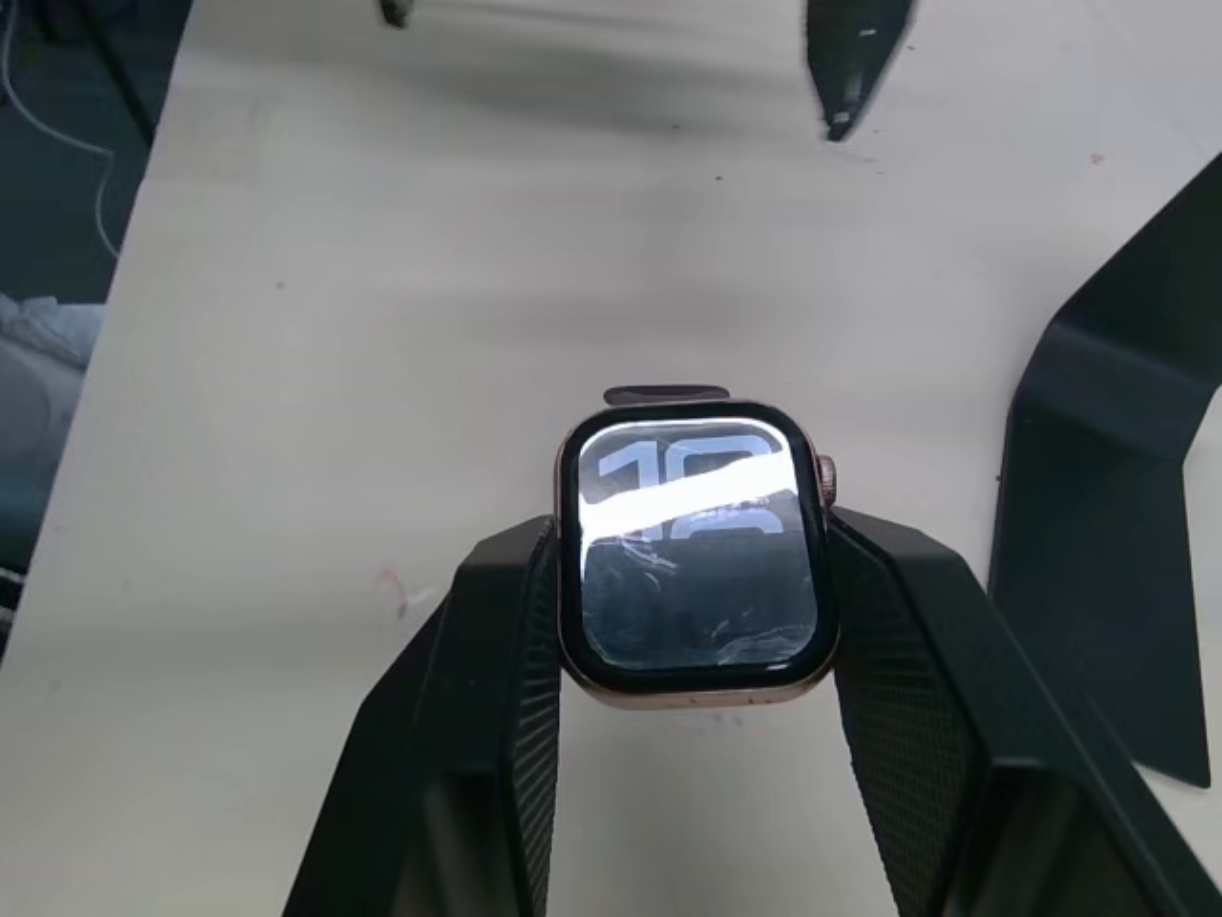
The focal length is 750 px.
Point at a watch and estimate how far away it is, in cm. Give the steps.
Position in the image: (694, 495)
Endpoints: (561, 549), (826, 542)
Span in pixels = √((826 - 561)² + (549 - 542)²) = 265 px
True span ≈ 3.2 cm
Distance = focal length × true span / span in pixels = 750 × 3.2 / 265 = 9.1 cm
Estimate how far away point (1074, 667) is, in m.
0.17
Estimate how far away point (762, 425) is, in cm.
9.8
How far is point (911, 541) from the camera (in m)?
0.08
